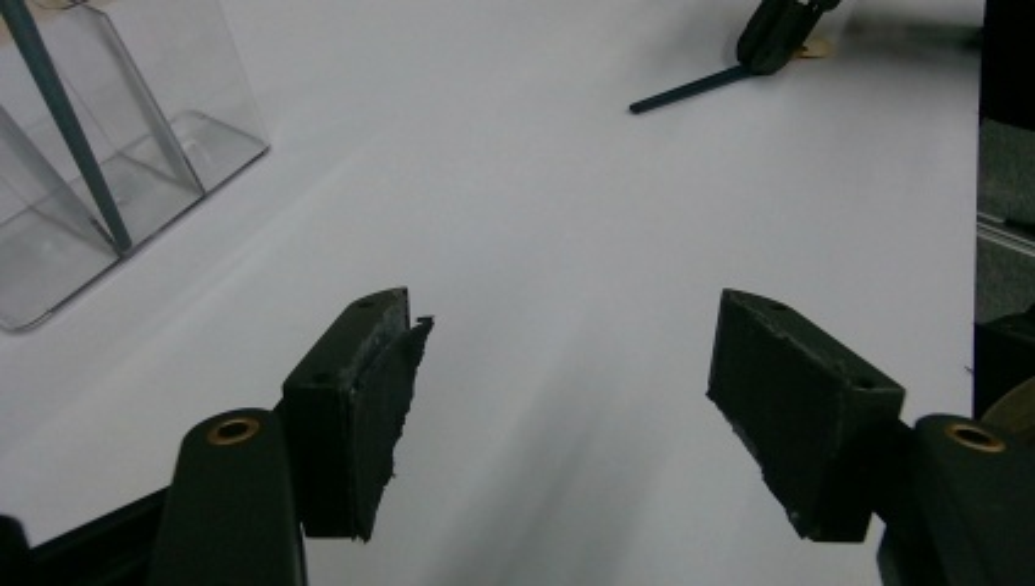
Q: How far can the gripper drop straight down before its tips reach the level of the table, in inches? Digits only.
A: 3.0
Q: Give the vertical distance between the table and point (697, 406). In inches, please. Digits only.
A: 0.0
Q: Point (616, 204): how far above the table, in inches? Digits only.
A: 0.0
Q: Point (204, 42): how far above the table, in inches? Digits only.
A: 2.4
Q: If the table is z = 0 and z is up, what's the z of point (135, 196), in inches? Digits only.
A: 0.9
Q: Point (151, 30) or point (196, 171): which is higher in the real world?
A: point (151, 30)
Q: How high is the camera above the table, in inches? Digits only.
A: 6.7
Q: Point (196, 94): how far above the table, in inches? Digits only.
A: 1.7
